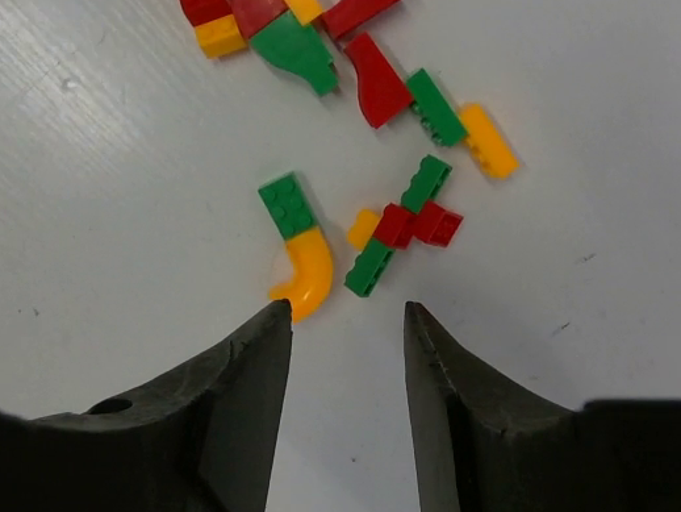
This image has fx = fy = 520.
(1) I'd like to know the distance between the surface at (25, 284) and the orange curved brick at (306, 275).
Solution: 12.2 cm
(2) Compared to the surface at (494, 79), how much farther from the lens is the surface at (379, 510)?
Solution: 6.1 cm
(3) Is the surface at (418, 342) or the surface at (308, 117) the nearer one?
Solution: The surface at (418, 342)
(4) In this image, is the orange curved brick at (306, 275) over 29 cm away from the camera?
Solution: No
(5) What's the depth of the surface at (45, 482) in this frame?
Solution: 4.4 cm
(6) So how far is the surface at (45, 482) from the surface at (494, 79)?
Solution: 21.1 cm
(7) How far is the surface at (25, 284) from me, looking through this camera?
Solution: 22.7 cm
